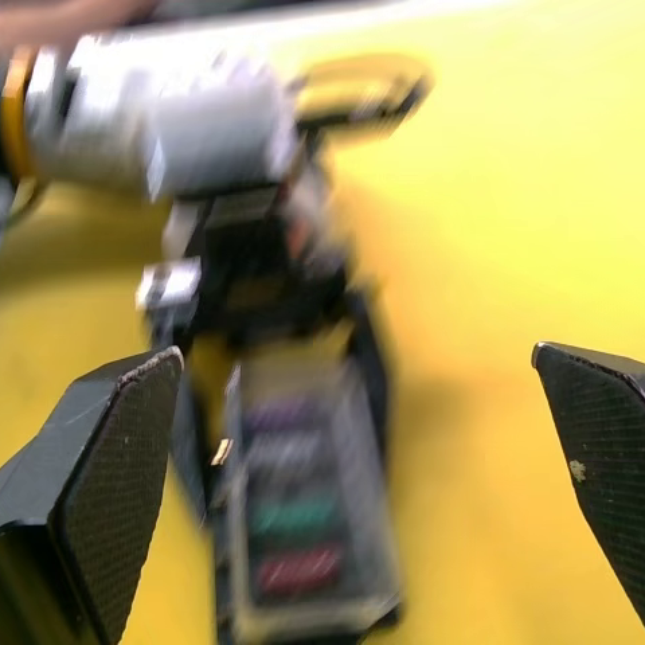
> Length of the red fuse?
2.1 cm
